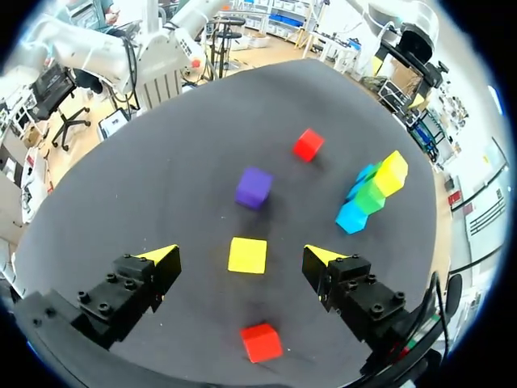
In a mirrored copy of the camera image, which side of the purple cube located at (254, 187) would the green cube located at (368, 198) appear on: left or right?
left
If the picture were mirrored vertically, on which side of the blue cube located at (350, 218) would the yellow cube located at (246, 250) show up, left or right?
left
Does the red cube located at (309, 141) miss out on being the more distant of it and the yellow cube located at (246, 250) from the lens?
no
After swapping the positions of the yellow cube located at (246, 250) and the green cube located at (368, 198) in an editor, which side of the green cube located at (368, 198) is the yellow cube located at (246, 250) on, right or left?
right
Starting above the blue cube located at (350, 218), does the gripper need to move right in the image to reach the purple cube located at (254, 187)?
no
